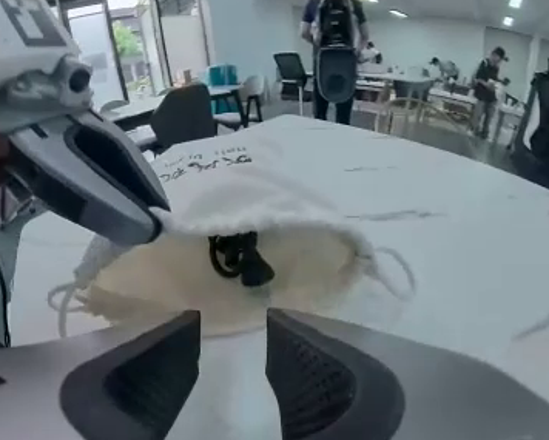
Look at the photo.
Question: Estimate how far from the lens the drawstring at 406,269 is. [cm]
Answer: 21.9

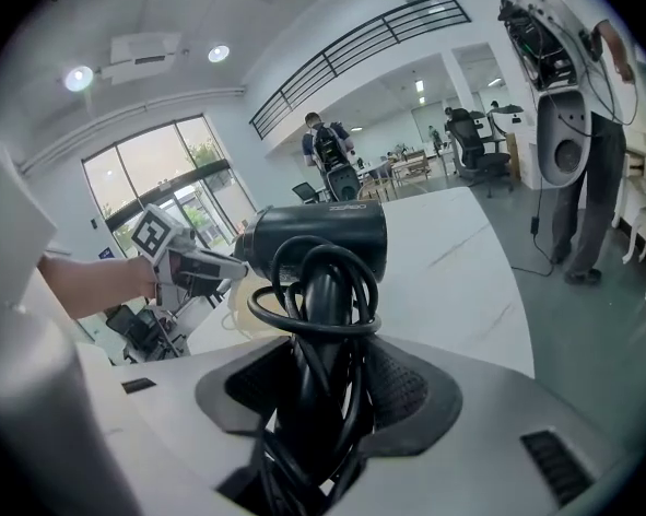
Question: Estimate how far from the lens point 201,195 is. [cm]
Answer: 376.6

